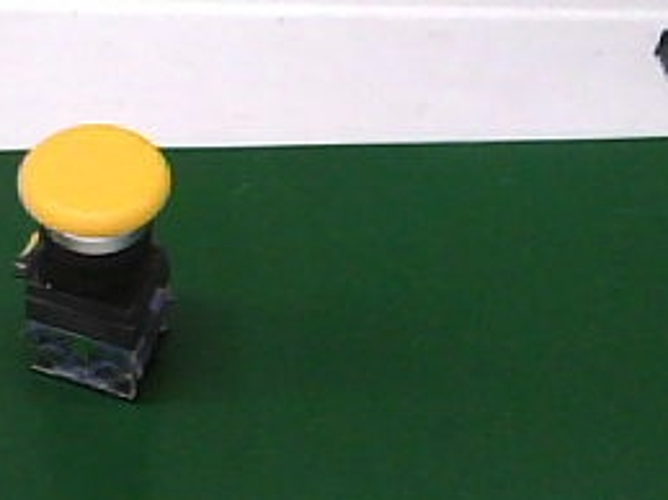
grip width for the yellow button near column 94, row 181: 3.7 cm.
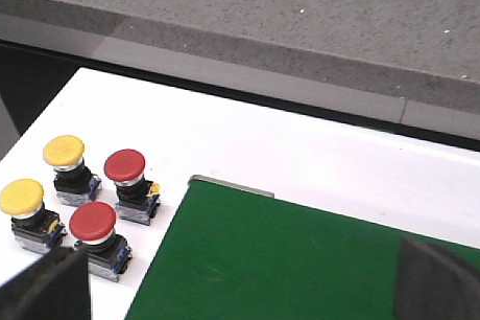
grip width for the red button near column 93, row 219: 3.7 cm.
